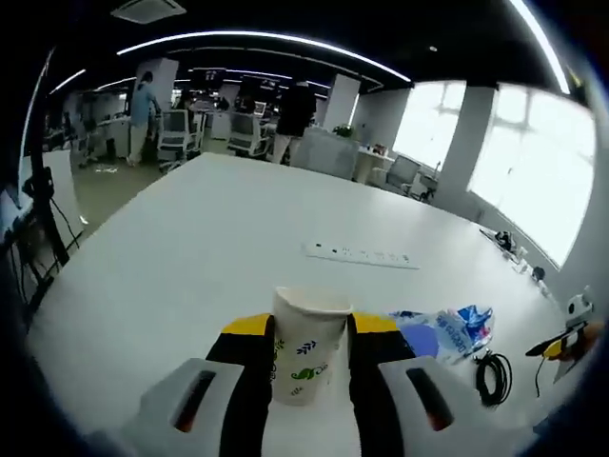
Seen from the camera, the spot at x=420, y=152 lies at a depth of 3.15m.
Between the power strip at x=361, y=254 and the spot at x=326, y=107, the one more in the foreground is the power strip at x=361, y=254.
Of the spot at x=439, y=249 and the round white table at x=190, y=248, the shallower in depth is the round white table at x=190, y=248.
Checking the spot at x=452, y=169 against the blue plastic packet at x=447, y=330, the farther from the camera turns out to be the spot at x=452, y=169.
Seen from the camera, the spot at x=400, y=301 lies at a depth of 0.32m.
The distance between the lens and the spot at x=349, y=152 is 1.47m.
The spot at x=338, y=73 is at a depth of 4.39m.
